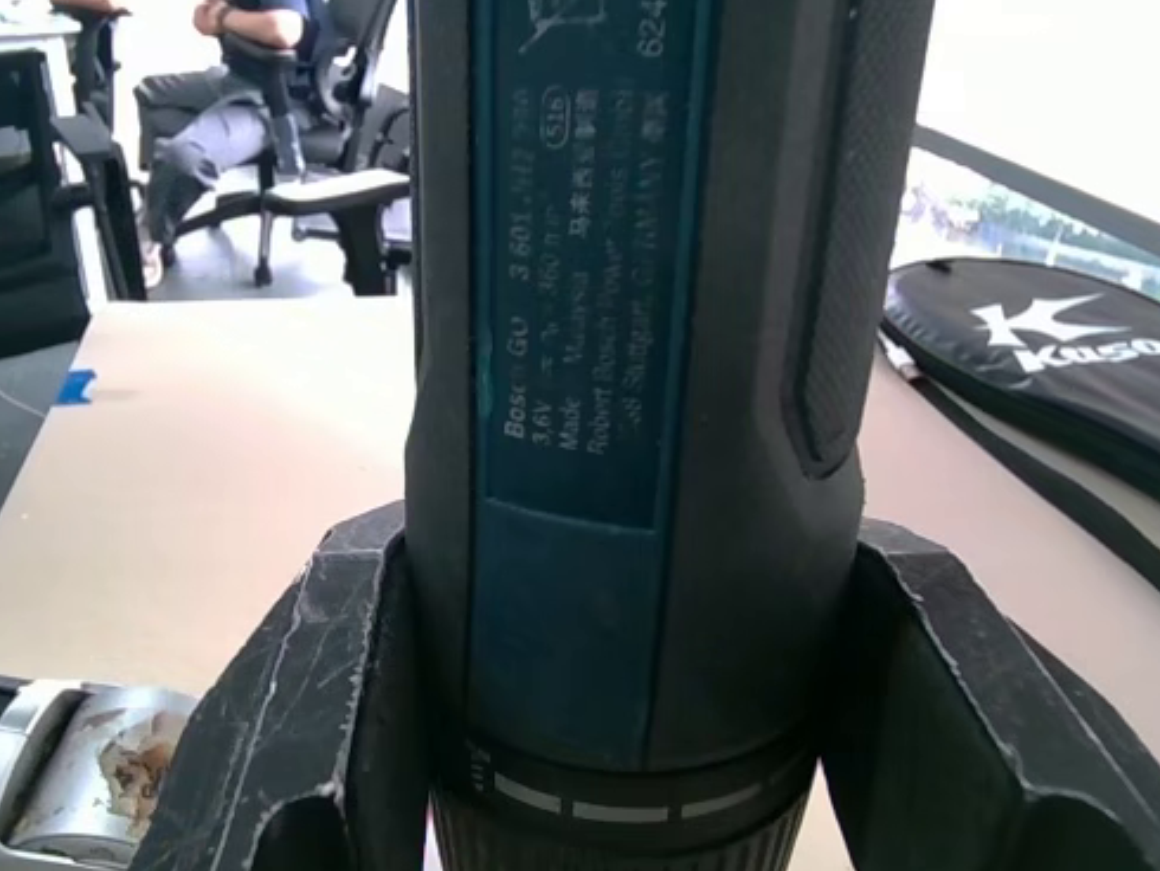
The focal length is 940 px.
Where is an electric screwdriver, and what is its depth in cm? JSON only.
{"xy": [666, 117], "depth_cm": 5.7}
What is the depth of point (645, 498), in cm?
6.3
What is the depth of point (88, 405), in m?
0.531
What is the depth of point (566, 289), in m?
0.061
